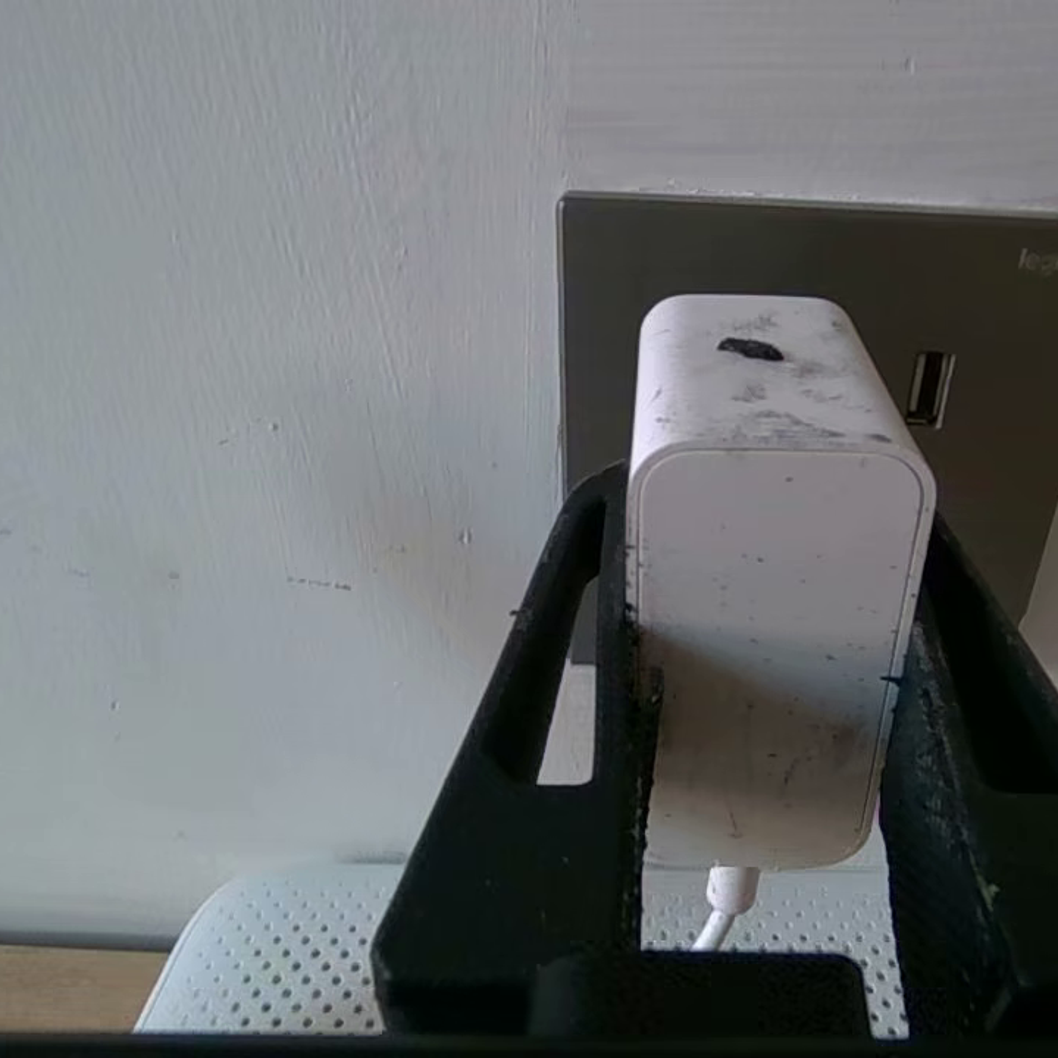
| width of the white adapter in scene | 3.0 centimeters |
